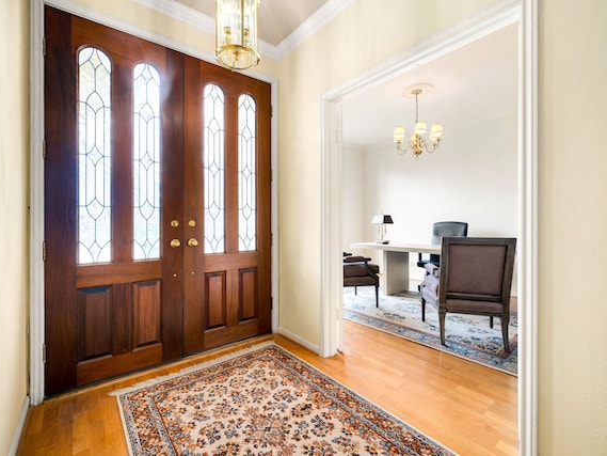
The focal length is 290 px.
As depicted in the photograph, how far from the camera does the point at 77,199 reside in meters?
1.93

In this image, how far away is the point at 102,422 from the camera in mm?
1629

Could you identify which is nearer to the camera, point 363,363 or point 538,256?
point 538,256

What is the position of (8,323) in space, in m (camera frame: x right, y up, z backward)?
(-1.37, -0.44, -1.31)

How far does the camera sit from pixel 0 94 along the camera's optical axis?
1.17 m

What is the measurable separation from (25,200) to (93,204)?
362 mm

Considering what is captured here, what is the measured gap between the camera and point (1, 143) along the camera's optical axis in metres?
1.19

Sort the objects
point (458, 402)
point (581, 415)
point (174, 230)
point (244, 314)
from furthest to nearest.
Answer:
point (244, 314) > point (174, 230) > point (458, 402) > point (581, 415)

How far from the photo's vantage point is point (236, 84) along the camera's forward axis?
107 inches

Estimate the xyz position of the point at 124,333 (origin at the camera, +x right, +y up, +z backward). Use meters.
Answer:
(-1.33, -0.78, -2.12)

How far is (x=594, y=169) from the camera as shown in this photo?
1.27 meters

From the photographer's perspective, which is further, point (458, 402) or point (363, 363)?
point (363, 363)

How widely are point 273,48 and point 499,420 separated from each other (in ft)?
11.3

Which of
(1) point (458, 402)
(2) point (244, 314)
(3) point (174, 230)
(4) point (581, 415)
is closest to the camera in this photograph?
(4) point (581, 415)

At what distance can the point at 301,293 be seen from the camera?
279 centimetres

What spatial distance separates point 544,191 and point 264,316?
2.39 meters

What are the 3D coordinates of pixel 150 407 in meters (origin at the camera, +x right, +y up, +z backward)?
(-0.93, -1.09, -1.76)

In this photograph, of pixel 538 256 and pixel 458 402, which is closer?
pixel 538 256

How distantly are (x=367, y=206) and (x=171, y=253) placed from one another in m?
5.37

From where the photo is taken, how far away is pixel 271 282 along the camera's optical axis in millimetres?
2987

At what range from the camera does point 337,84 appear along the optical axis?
239cm

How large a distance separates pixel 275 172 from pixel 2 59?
6.74 feet

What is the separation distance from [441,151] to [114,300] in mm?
5653
